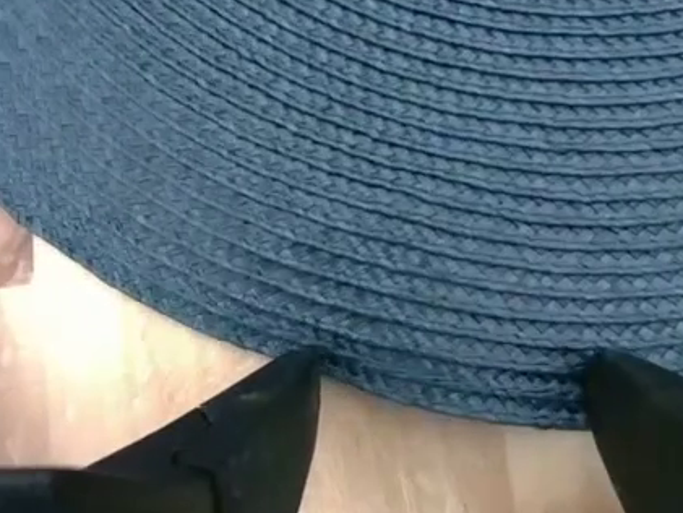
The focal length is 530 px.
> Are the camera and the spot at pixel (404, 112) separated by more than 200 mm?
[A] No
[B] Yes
[A]
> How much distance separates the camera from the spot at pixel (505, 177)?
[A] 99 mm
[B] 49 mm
[A]
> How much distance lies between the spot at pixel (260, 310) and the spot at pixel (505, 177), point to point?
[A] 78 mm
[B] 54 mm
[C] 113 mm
[B]
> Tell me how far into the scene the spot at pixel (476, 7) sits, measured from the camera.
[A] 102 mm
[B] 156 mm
[A]
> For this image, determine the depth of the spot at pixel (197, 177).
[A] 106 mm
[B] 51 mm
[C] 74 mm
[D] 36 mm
[A]
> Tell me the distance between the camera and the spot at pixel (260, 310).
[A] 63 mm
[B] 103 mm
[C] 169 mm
[B]
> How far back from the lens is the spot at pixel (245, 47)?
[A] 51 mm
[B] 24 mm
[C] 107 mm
[C]
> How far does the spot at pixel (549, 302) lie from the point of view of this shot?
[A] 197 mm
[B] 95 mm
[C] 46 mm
[B]
